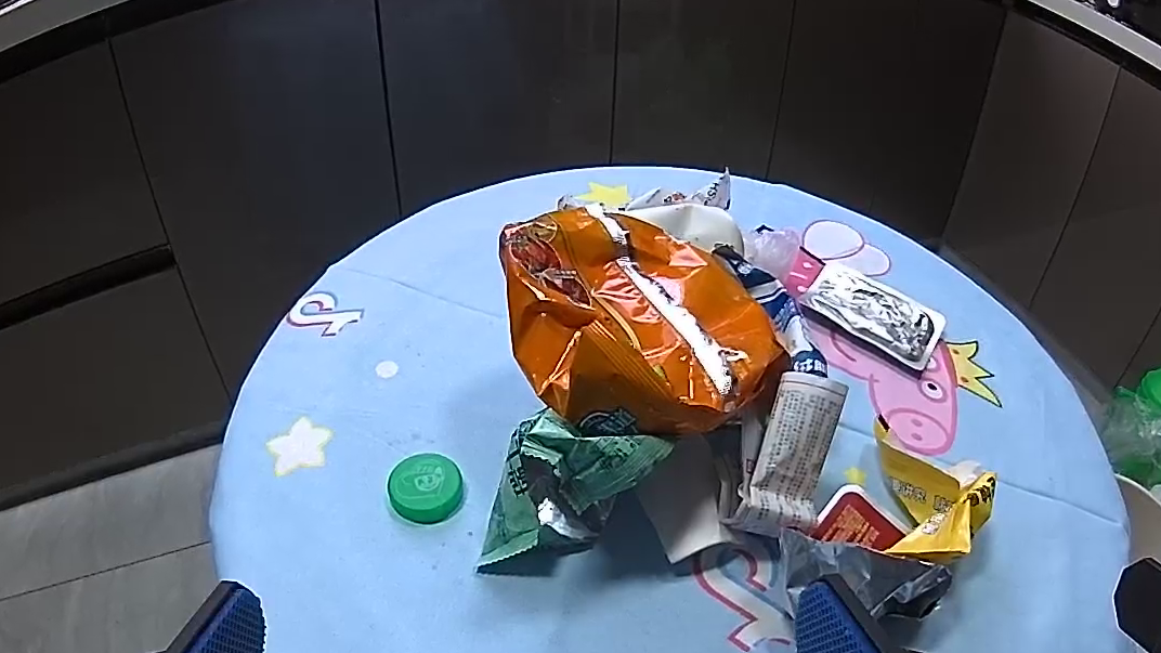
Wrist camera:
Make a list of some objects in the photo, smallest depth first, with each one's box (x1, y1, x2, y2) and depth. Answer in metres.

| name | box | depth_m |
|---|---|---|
| green foil wrapper | [477, 409, 674, 569] | 0.257 |
| yellow snack wrapper | [875, 418, 996, 563] | 0.268 |
| orange plastic snack bag | [499, 209, 785, 434] | 0.310 |
| green bottle cap | [387, 453, 464, 524] | 0.314 |
| silver blister pack | [800, 262, 945, 373] | 0.401 |

